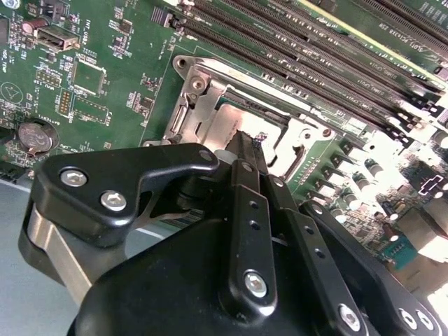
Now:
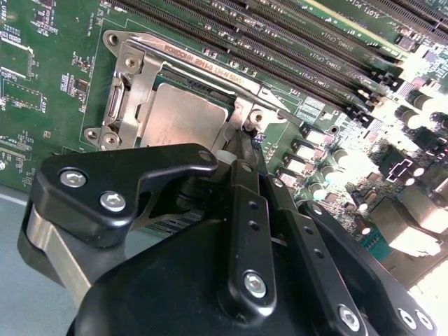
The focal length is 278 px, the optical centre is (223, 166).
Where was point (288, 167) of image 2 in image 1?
[329, 180]
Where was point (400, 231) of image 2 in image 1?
[428, 239]
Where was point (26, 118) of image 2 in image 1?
[90, 130]
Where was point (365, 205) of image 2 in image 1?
[396, 215]
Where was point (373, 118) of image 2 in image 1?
[413, 140]
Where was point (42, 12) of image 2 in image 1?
[120, 38]
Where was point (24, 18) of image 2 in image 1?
[102, 43]
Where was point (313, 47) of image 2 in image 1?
[362, 75]
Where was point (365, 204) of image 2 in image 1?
[395, 213]
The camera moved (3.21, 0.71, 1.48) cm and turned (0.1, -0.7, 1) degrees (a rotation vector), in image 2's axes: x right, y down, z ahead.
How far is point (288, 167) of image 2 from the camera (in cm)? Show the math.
In image 1: (329, 180)
Lens distortion: small
With the camera's turn undone = (329, 180) rotated by (-0.1, 0.7, -1) degrees = (333, 179)
Disparity in x = 333 - 288 = 45 px
Pixels from centre = 333 - 223 = 110 px
Depth = (focal length * move right - pixels from centre * move ahead) / disparity = (278 * 3.21 - 110 * 1.48) / 45 = (892.38 - 162.8) / 45 = 729.58 / 45 = 16.2 cm
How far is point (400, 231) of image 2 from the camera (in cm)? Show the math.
In image 1: (428, 239)
Lens distortion: small
With the camera's turn undone = (428, 239) rotated by (-0.1, 0.7, -1) degrees = (435, 237)
Disparity in x = 435 - 400 = 35 px
Pixels from centre = 435 - 223 = 212 px
Depth = (focal length * move right - pixels from centre * move ahead) / disparity = (278 * 3.21 - 212 * 1.48) / 35 = (892.38 - 313.76) / 35 = 578.62 / 35 = 16.5 cm
